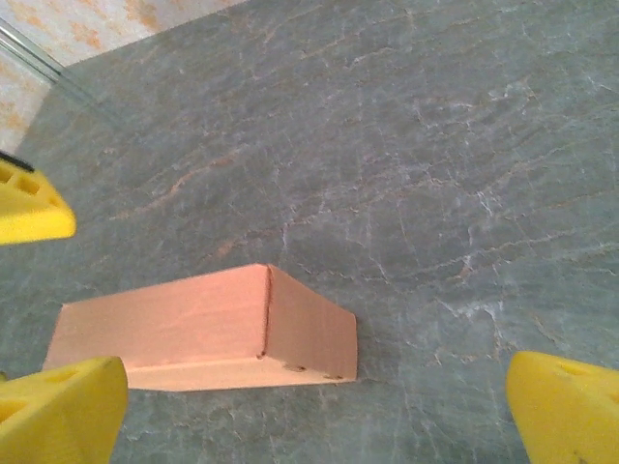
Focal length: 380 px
* **nearer of point x=91, y=75 and point x=411, y=89:** point x=411, y=89
* **range to point x=587, y=15:** 25.8 cm
* **point x=151, y=445 z distance from camera:** 27.8 cm
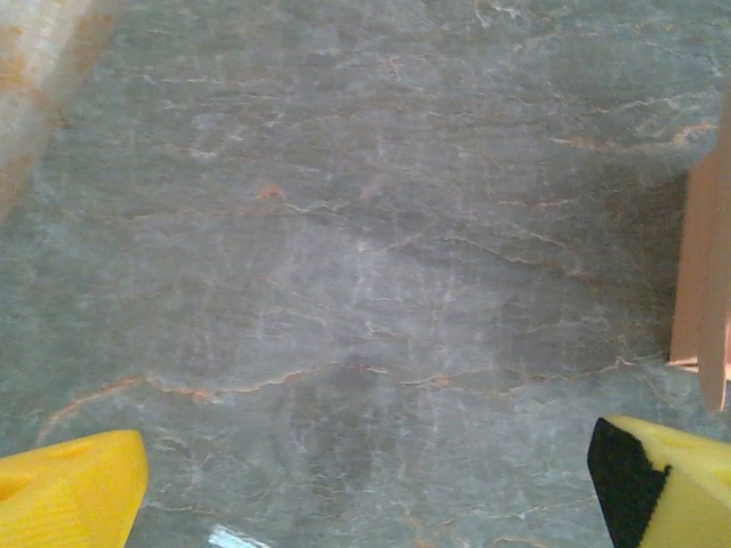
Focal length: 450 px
* **nearer of point x=640, y=21 and point x=685, y=377:** point x=685, y=377
* **range to point x=324, y=96:** 34.7 cm
* **point x=19, y=273 z distance from camera:** 31.7 cm
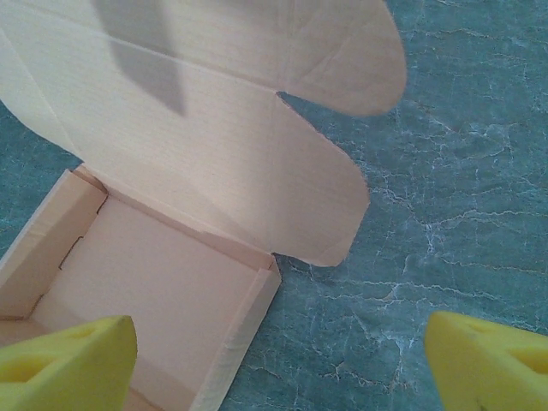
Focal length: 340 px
* **nearer of point x=514, y=259 and point x=22, y=177:** point x=514, y=259
* **range to point x=414, y=187:** 22.4 cm
* **point x=509, y=273 z distance from camera:** 19.9 cm
